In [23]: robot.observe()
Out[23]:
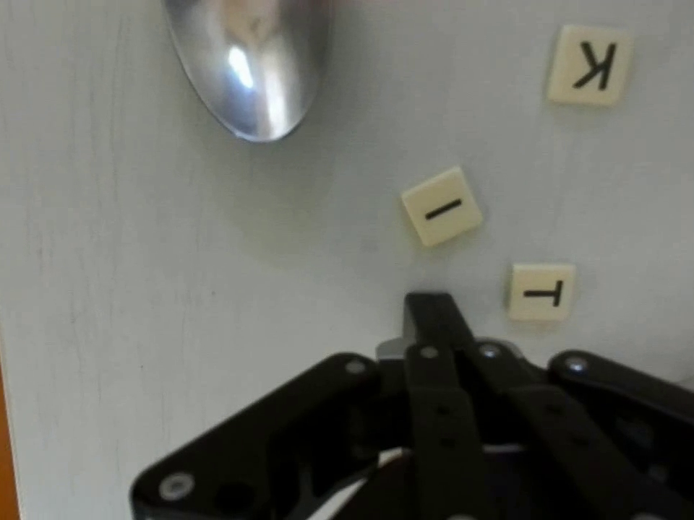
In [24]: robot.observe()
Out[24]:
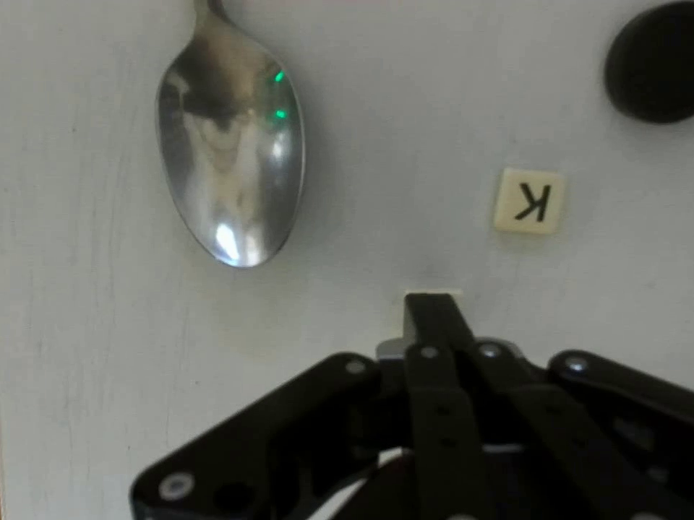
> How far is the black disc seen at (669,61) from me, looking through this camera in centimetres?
about 14.5 cm
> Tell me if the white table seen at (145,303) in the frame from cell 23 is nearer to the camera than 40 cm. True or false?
true
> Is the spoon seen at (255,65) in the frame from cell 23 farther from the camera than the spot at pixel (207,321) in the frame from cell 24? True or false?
false
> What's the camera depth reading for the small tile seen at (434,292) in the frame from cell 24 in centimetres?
about 17.3 cm
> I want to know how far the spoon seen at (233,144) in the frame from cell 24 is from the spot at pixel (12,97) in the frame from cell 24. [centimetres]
about 7.1 cm
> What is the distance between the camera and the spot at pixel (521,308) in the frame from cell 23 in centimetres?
about 16.8 cm
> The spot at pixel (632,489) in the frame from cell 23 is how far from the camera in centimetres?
about 7.6 cm
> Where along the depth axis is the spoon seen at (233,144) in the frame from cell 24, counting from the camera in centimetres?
about 13.6 cm
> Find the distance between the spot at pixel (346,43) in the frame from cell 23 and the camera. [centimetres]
about 13.9 cm
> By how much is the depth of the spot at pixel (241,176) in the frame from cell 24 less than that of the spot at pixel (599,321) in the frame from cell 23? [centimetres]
3.4 cm
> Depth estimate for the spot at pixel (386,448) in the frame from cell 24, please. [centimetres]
about 12.7 cm
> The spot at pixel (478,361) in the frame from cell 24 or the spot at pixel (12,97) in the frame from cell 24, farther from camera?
the spot at pixel (12,97) in the frame from cell 24
